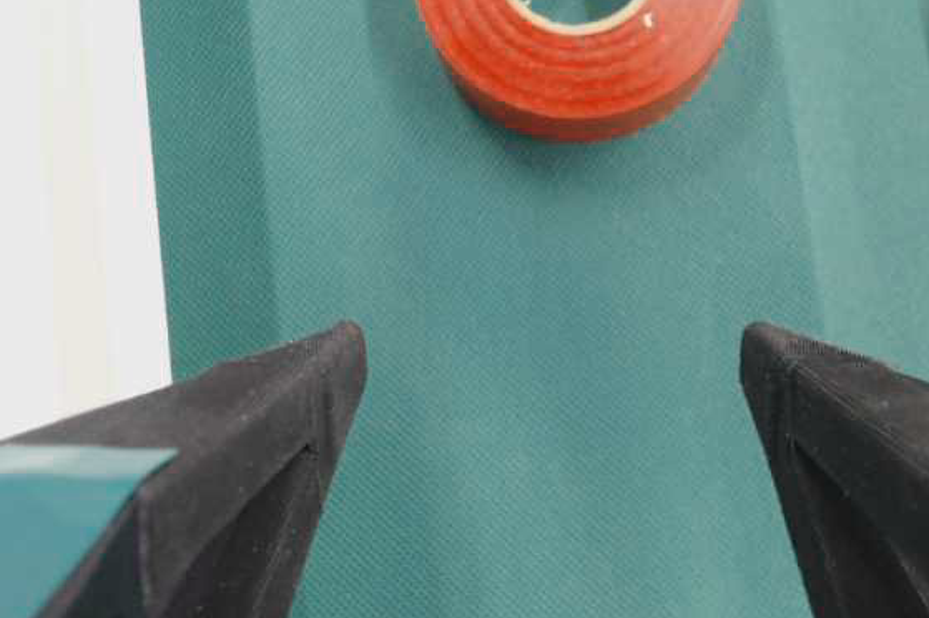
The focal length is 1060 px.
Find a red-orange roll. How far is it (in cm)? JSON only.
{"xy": [600, 80], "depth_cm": 22.9}
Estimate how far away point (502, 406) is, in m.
0.24
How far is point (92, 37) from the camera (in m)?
0.21
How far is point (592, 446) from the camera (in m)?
0.24
